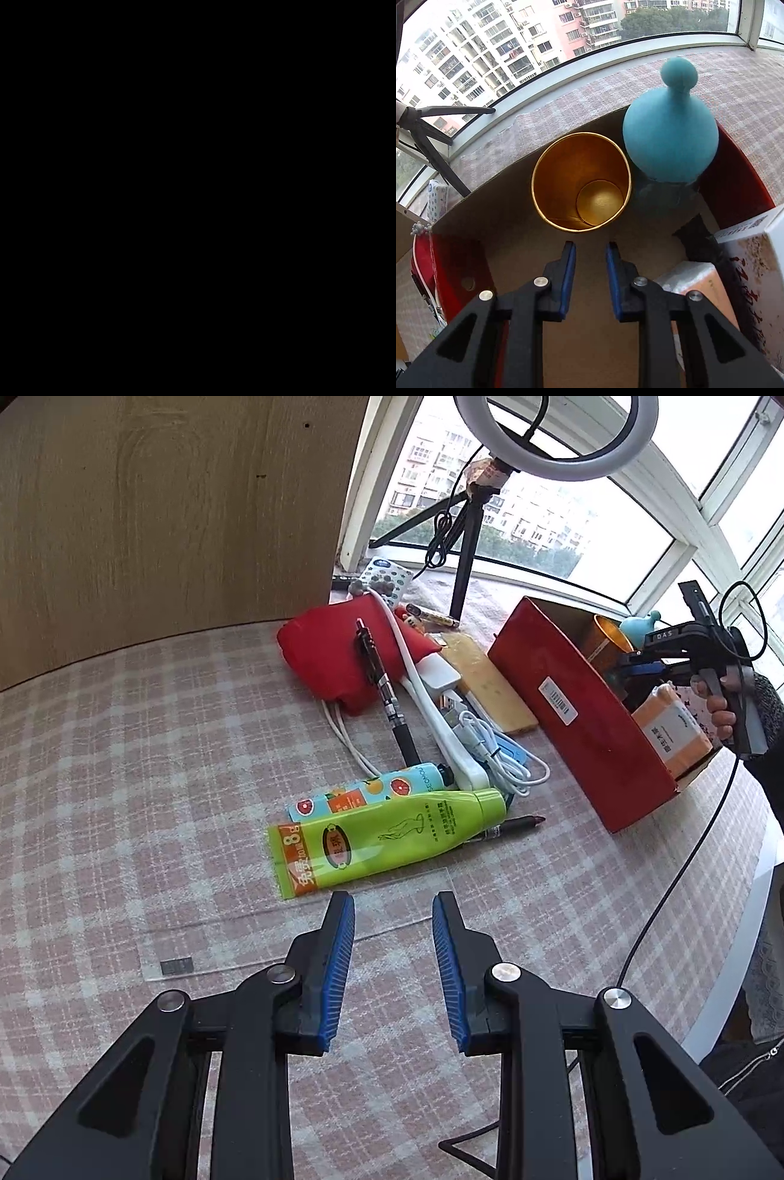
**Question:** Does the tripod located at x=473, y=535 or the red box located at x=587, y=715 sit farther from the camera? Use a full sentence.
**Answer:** Of the tripod located at x=473, y=535 and the red box located at x=587, y=715, the one with the larger depth is the tripod.

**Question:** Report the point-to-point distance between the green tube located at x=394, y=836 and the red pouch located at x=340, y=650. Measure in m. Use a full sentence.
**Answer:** The segment joining the green tube located at x=394, y=836 and the red pouch located at x=340, y=650 has a length of 0.151 m.

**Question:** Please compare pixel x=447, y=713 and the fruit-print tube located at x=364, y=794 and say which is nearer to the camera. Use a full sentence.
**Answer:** Pixel x=447, y=713 and the fruit-print tube located at x=364, y=794 differ in depth, and the closer of them is the fruit-print tube located at x=364, y=794.

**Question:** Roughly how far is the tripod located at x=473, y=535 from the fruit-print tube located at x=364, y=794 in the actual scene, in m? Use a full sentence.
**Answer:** The tripod located at x=473, y=535 and the fruit-print tube located at x=364, y=794 are 0.347 m apart.

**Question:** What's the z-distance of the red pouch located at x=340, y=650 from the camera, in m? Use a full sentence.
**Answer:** Relative to the camera, the red pouch located at x=340, y=650 sits at a depth of 0.274 m.

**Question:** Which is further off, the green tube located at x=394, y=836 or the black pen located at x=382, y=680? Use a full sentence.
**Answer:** In terms of distance to the camera, between the green tube located at x=394, y=836 and the black pen located at x=382, y=680 the larger belongs to the black pen.

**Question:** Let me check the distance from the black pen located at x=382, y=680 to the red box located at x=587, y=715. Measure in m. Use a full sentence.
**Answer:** In the real scene, the black pen located at x=382, y=680 and the red box located at x=587, y=715 are separated by 0.195 m, point to point.

